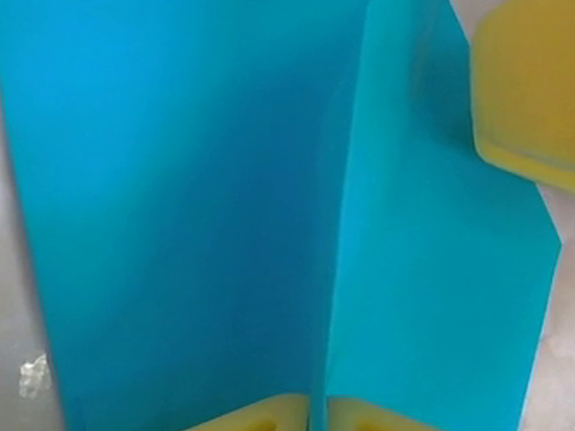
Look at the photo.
Where along the depth axis is the sheet at (171, 139), counting from the camera?
0.107 m.
How far would I have to move to get from the spot at (59, 46) to the sheet at (171, 139) in a straight line?
0.021 m.
What's the extra depth of the spot at (549, 421) beyond the spot at (59, 46)?
0.029 m.
